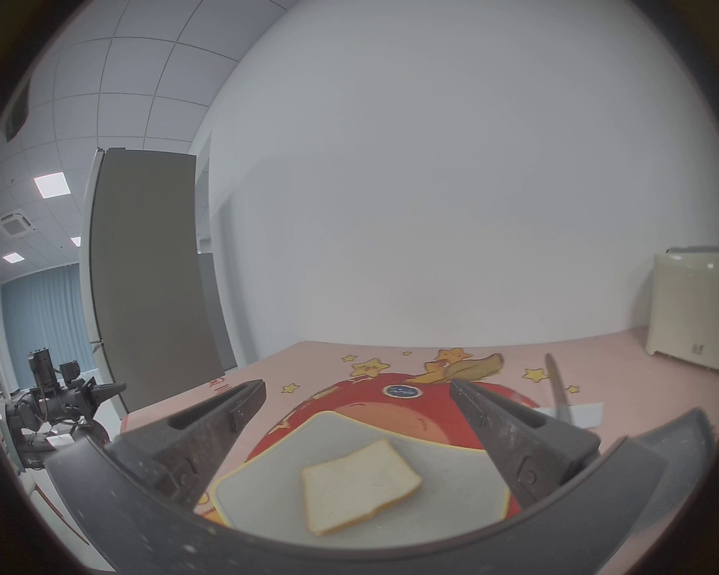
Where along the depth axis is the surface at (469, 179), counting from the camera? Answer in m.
0.324 metres

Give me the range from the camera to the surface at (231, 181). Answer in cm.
87.7 centimetres

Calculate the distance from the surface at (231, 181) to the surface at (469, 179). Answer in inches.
44.9 inches

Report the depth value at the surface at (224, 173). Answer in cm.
93.4 centimetres

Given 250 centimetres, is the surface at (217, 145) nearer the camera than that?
yes

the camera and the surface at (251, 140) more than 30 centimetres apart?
yes

